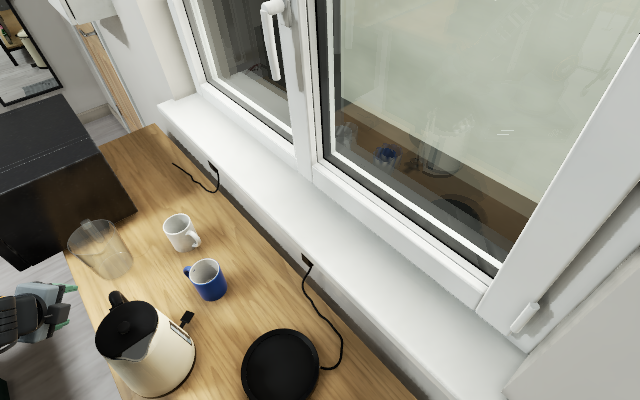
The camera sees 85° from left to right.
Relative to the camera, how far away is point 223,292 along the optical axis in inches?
37.38

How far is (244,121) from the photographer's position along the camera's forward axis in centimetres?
105.9

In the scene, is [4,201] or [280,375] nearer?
[280,375]

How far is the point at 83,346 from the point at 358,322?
4.992ft

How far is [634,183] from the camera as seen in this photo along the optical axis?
0.33m

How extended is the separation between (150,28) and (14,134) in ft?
1.73

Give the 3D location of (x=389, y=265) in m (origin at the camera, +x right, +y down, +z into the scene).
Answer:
(0.146, 0.137, 0.734)

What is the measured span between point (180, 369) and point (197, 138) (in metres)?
0.65

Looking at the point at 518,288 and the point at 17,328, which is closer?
the point at 518,288

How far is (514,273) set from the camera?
49.7 cm

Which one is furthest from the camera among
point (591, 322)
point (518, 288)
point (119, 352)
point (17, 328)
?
point (119, 352)

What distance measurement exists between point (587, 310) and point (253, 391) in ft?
2.18

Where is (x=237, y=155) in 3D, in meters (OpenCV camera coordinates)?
(-0.239, -0.129, 1.013)

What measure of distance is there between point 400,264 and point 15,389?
1896 mm

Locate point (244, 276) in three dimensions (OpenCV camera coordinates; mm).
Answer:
(-215, 218, 999)

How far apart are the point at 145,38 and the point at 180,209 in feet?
1.85

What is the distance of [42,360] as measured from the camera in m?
1.66

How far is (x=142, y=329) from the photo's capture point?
2.259ft

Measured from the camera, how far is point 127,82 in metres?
1.81

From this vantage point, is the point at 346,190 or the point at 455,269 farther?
the point at 346,190

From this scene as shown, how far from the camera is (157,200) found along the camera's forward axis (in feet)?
4.03

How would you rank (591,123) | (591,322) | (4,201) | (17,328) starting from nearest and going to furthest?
(591,123) < (591,322) < (17,328) < (4,201)

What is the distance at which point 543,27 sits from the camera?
5.888ft
